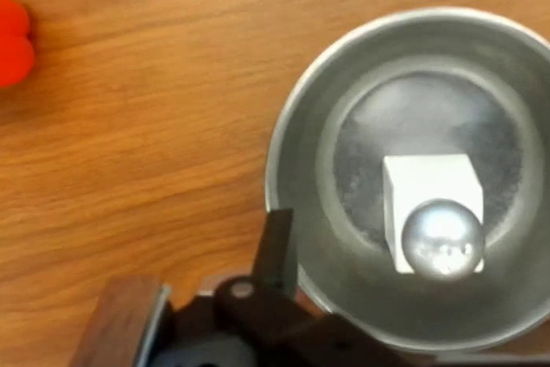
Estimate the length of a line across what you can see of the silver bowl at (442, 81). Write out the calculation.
Actual size ≈ 12.8 cm
Opposite edges: (376, 19), (508, 339)
Size in pixels = sqrt((508 - 376)^2 + (339 - 19)^2) = 346 px
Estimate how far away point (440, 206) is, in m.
0.22
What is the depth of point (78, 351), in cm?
9.5
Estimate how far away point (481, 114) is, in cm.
24.2
